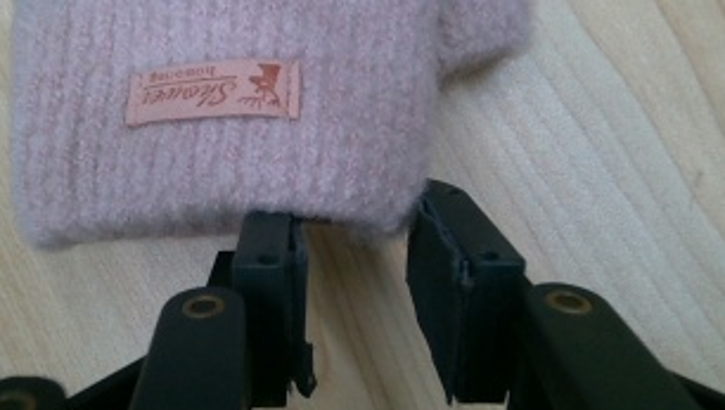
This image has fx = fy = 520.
What's the camera's distance to the small orange label at (214, 91)?
Answer: 9.9 cm
Which of these is closer to the viewer: the cuff at (221, 138) or the spot at pixel (484, 197)?
Answer: the cuff at (221, 138)
Which of the spot at pixel (200, 359) and the spot at pixel (375, 152) is at the front, depth-wise?
Answer: the spot at pixel (200, 359)
